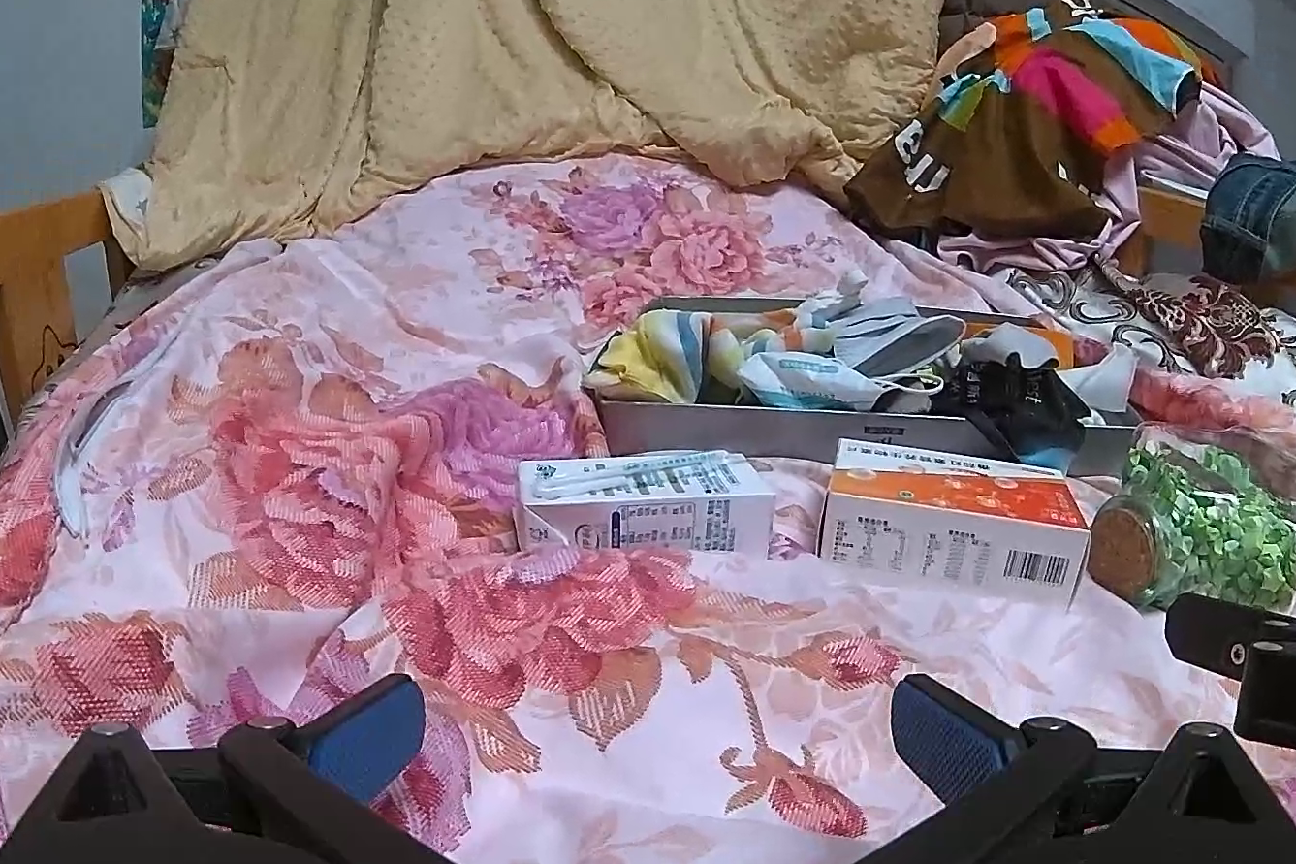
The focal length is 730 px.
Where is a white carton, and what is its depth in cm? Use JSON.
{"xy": [644, 505], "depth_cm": 31.1}
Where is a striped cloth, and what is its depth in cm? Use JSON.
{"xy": [660, 356], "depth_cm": 42.8}
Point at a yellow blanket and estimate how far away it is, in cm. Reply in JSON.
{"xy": [543, 14], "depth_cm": 86.9}
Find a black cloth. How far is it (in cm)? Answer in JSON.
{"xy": [1027, 405], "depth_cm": 38.5}
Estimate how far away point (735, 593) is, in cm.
28.4
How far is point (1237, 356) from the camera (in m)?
0.445
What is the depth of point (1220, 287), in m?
0.498
